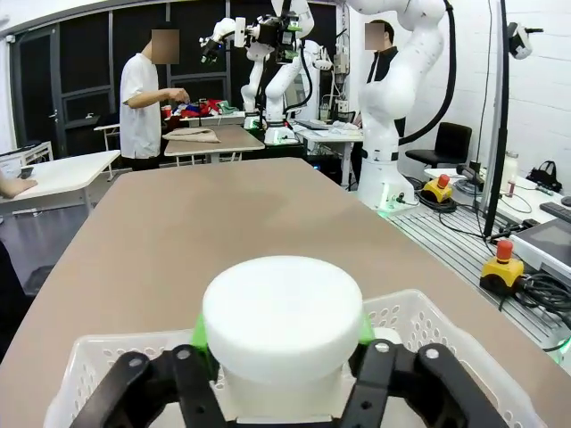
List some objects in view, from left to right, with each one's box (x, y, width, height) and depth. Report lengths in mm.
1. white plastic basket: [44, 290, 502, 138]; 250 mm
2. beige cloth: [163, 128, 57, 15]; 2267 mm
3. black keyboard: [295, 119, 37, 11]; 2598 mm
4. black chair: [335, 111, 21, 12]; 4734 mm
5. black chair: [405, 122, 67, 47]; 2777 mm
6. black handbag: [526, 160, 36, 33]; 1871 mm
7. black keyboard: [540, 202, 31, 21]; 844 mm

